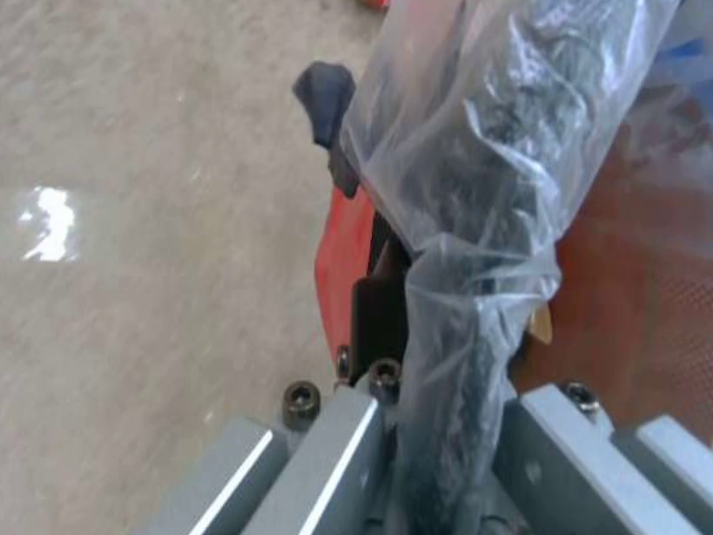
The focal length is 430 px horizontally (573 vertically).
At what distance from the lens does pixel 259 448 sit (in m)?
0.082

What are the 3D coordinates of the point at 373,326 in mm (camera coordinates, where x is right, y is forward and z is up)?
(5, 122, -12)

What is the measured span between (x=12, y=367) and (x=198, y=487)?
0.361m

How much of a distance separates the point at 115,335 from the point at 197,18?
0.228 meters

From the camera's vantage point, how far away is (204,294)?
0.395 meters

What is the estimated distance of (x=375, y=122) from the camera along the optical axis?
0.117 metres

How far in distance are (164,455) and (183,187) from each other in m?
0.179

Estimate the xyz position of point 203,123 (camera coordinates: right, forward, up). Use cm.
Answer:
(-14.3, 40.1, 10.2)

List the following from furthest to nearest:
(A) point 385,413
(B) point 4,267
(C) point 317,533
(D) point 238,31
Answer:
1. (D) point 238,31
2. (B) point 4,267
3. (A) point 385,413
4. (C) point 317,533

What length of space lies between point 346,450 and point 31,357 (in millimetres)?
371

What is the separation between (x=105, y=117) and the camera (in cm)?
37.0

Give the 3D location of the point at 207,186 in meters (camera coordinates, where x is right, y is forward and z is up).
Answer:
(-0.139, 0.401, 0.057)

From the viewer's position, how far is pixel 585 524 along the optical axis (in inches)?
2.75

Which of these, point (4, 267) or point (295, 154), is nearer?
point (4, 267)

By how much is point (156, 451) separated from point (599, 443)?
383mm

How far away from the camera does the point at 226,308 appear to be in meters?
0.403

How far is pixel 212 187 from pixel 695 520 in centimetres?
39.5

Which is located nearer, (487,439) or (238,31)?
(487,439)

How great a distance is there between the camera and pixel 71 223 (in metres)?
0.359

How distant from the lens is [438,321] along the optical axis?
82 mm

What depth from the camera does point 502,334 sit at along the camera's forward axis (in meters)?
0.080

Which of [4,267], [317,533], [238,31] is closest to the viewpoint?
[317,533]

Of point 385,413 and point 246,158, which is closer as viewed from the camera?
point 385,413
